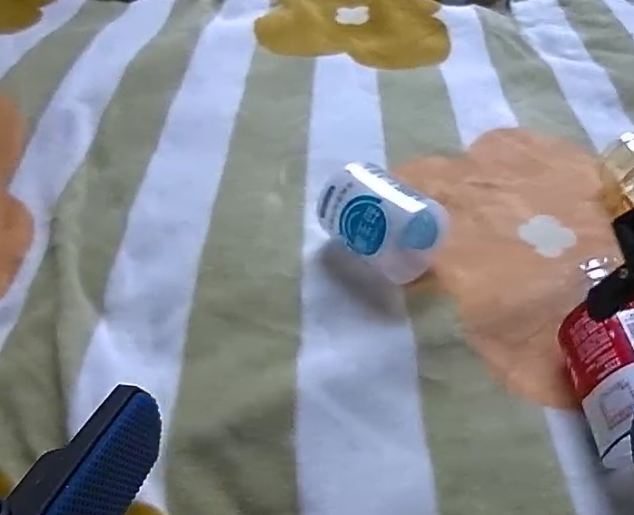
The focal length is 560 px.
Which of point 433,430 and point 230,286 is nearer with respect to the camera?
point 433,430

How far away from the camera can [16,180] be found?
45.1cm

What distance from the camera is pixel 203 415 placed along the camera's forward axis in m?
0.30

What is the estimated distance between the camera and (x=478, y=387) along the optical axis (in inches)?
12.53

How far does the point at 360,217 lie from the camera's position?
36.4 centimetres

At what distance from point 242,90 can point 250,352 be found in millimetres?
313

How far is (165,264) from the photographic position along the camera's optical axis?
392mm

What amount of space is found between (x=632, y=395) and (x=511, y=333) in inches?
4.11

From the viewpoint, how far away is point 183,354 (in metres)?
0.34

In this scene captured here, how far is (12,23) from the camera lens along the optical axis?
0.61m

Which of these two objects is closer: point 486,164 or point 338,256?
point 338,256

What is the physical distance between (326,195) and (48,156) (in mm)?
277

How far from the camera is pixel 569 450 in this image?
0.939 feet

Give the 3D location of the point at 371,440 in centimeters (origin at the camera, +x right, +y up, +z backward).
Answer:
(2.8, -9.9, -29.3)

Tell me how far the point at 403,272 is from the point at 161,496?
208 millimetres

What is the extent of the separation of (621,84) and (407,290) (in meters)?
0.42

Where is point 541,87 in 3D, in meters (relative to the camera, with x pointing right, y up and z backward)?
(0.248, 0.191, -0.570)

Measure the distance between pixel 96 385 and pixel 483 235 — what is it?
29.4 cm

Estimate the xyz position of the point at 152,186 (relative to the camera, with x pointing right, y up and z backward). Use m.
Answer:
(-0.138, 0.057, -0.452)

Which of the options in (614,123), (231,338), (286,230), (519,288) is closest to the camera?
(231,338)

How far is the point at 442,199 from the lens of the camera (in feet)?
1.45

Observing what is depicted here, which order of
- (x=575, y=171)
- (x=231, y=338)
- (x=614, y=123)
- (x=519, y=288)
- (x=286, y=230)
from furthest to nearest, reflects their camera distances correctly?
(x=614, y=123) → (x=575, y=171) → (x=286, y=230) → (x=519, y=288) → (x=231, y=338)

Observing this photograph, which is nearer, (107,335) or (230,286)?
(107,335)
